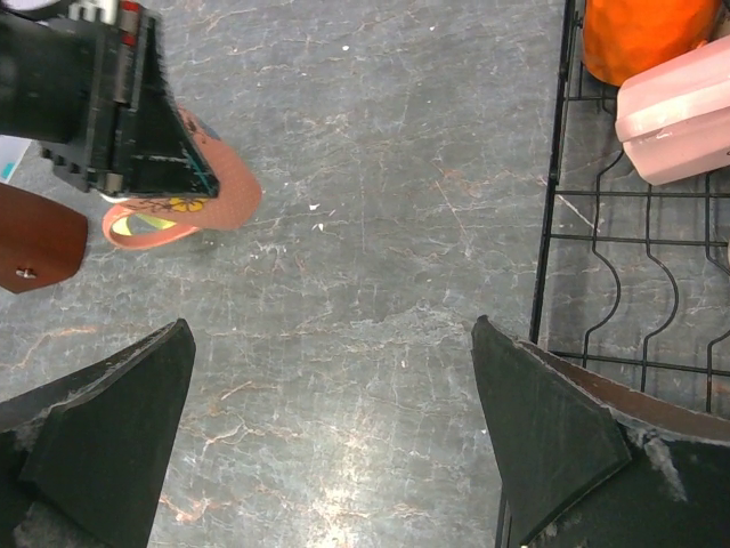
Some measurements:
Moving the rack at <646, 314> over to the orange mug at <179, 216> requires a horizontal shift in the frame to the left.
Answer: to be horizontally centred in the photo, the pale pink cup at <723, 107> moves left.
Vertical direction in the photo, the rack at <646, 314> to the pale pink cup: up.
Toward the rack at <646, 314>, the orange mug must move in the image in this vertical direction: down.
